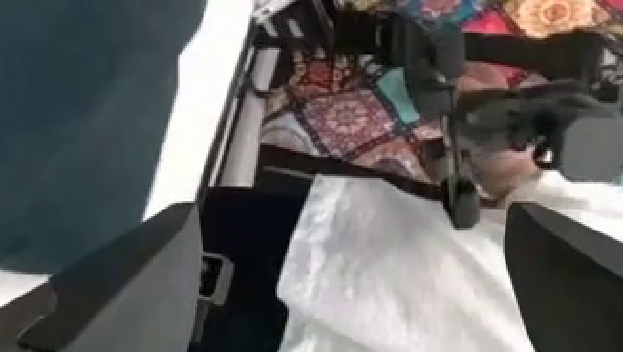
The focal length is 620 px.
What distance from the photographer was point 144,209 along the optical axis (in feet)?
1.641

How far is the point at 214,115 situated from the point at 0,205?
0.359 metres

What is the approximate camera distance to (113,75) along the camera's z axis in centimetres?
41.1

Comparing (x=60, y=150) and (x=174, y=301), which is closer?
(x=174, y=301)

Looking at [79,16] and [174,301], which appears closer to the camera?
[174,301]

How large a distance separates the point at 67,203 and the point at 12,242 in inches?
1.79

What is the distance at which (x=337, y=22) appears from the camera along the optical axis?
3.182 ft

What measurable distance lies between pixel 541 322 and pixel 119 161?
0.392 m

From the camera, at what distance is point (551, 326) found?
0.094 metres

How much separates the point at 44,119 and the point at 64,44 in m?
0.047

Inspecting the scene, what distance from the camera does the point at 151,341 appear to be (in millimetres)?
84

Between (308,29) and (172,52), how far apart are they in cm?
52.6

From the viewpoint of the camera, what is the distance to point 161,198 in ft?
1.991

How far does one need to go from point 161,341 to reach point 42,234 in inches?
13.60

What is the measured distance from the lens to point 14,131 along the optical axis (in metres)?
0.344

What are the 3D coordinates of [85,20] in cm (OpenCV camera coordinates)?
(-14.2, -9.8, 37.7)

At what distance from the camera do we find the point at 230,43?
0.707 m

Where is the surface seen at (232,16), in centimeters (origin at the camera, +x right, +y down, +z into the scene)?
(-9.2, -18.5, 70.4)

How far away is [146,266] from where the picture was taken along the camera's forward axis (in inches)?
3.17

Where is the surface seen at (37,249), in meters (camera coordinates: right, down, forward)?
(-0.179, 0.047, 0.401)
